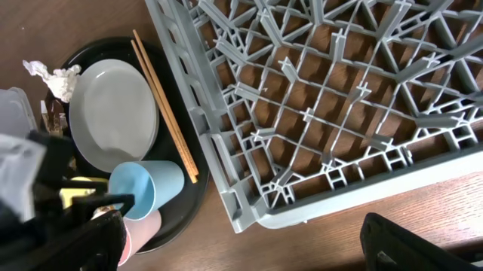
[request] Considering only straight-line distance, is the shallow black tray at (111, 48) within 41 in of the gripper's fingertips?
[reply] yes
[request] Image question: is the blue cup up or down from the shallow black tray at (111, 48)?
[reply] down
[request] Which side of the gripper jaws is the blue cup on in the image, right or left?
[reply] left
